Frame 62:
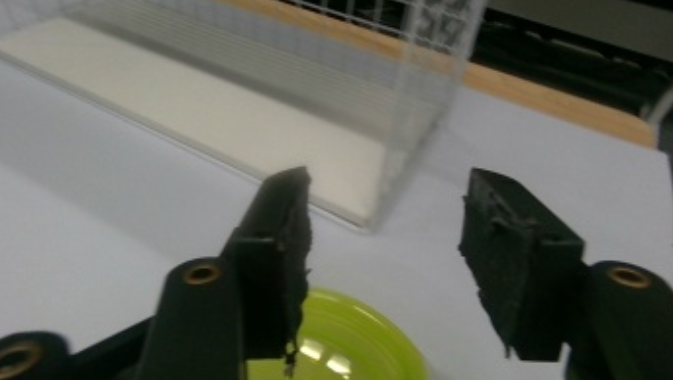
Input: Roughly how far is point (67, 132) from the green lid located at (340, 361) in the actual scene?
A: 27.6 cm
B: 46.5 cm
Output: A
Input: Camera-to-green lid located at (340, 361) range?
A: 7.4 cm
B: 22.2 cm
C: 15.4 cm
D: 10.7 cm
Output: B
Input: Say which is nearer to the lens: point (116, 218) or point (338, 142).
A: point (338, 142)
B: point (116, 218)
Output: B
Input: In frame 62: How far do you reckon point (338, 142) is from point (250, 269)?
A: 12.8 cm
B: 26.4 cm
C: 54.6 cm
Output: B
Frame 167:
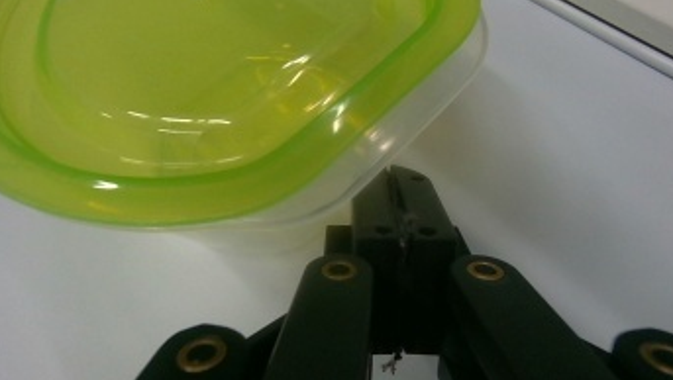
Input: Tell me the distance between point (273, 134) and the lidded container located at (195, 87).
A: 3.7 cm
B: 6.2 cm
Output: A
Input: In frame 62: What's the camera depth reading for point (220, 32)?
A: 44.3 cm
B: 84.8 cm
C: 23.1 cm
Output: A
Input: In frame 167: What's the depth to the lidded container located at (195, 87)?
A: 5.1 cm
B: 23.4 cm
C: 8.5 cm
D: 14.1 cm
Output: D
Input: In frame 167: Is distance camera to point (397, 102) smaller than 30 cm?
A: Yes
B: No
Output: A
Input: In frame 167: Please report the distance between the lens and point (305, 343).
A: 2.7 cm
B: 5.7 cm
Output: B
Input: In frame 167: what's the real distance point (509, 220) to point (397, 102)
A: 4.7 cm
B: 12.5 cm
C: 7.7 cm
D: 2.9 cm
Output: A
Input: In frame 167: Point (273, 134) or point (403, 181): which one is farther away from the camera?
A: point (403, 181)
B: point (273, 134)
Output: B
